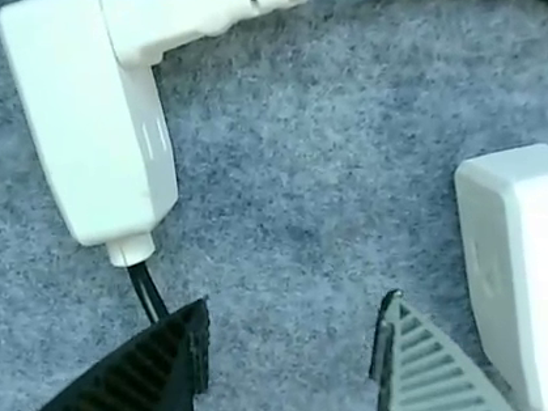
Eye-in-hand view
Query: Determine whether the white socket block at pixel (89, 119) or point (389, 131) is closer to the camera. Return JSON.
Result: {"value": "white socket block at pixel (89, 119)"}
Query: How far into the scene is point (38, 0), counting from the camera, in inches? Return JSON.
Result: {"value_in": 4.3}
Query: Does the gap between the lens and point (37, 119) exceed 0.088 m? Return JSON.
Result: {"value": true}
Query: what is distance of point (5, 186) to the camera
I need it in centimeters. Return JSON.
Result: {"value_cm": 15.1}
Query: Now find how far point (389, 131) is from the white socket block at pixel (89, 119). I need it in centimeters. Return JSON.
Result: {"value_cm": 6.5}
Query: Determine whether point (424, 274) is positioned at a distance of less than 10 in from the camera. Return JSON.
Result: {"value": true}
